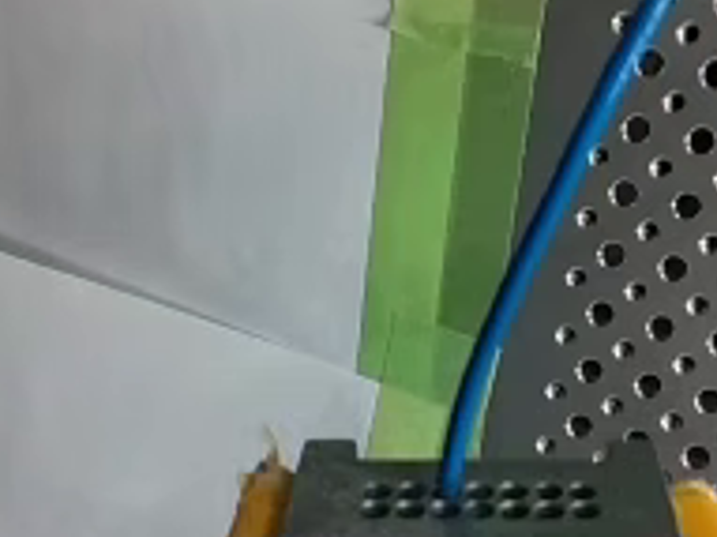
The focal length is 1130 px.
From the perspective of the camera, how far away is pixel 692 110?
1.112ft

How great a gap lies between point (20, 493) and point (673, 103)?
1.081ft

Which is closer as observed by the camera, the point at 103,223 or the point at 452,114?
the point at 452,114

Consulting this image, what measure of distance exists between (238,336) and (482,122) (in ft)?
0.416

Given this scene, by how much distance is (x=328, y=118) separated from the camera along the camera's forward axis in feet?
1.288

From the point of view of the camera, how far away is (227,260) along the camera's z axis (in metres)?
0.424

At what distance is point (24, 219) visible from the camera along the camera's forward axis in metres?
0.469

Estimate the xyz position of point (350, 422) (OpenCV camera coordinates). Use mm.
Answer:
(-3, 56, 413)

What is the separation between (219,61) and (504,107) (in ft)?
0.349

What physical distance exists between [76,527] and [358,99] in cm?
23.6

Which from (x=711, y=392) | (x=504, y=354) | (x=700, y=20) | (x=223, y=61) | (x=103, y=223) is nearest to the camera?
(x=700, y=20)

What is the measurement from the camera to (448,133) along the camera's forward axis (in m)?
0.374

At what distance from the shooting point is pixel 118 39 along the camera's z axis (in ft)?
1.400

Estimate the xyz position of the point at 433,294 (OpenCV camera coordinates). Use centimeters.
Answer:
(2.6, 0.9, 38.8)

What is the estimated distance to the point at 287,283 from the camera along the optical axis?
16.26 inches

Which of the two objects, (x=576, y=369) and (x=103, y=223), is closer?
(x=576, y=369)

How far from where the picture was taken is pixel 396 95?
38.0cm

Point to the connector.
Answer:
(482, 520)
